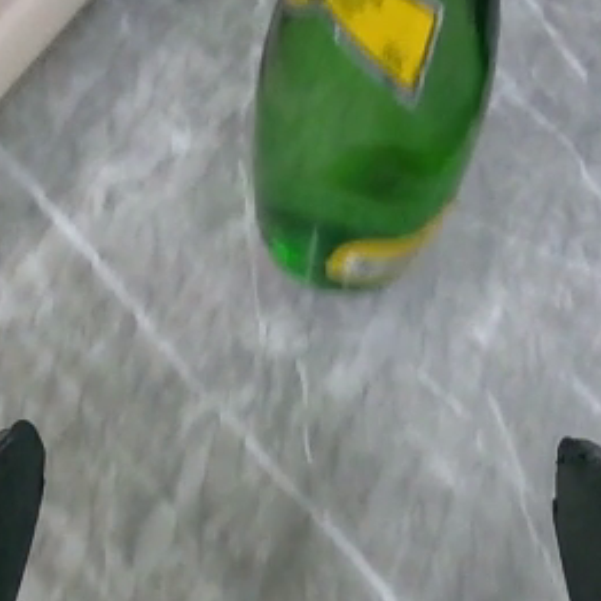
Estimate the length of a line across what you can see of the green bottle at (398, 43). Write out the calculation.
Real span ~ 5.9 cm
Endpoints: (275, 13), (490, 67)
Span in pixels = sqrt((490 - 275)**2 + (67 - 13)**2) = 222 px
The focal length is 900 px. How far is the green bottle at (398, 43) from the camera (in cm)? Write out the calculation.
Depth = focal length * real span / span in pixels = 900 * 5.9 / 222 = 23.9 cm
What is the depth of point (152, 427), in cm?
34.9
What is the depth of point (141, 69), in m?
0.433
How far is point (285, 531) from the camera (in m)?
0.339
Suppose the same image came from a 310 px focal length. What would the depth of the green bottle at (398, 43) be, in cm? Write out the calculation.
Depth = focal length * real span / span in pixels = 310 * 5.9 / 222 = 8.2 cm
